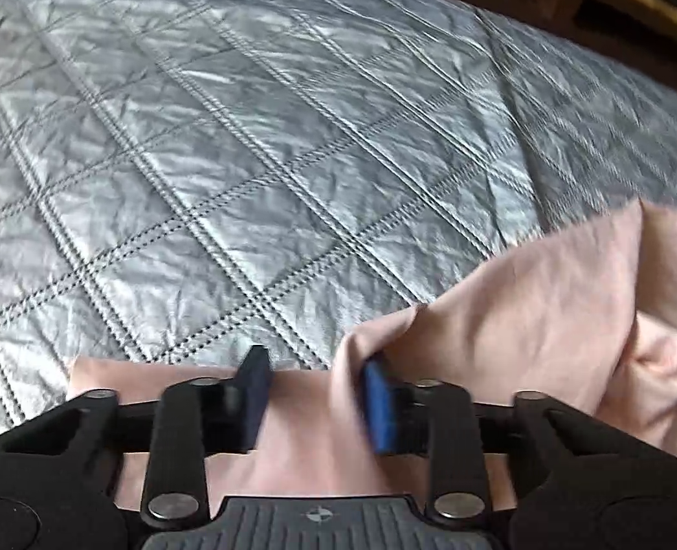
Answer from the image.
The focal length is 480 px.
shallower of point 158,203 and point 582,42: point 158,203
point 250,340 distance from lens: 17.7 cm
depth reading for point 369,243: 21.4 cm
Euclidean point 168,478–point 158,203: 15.6 cm
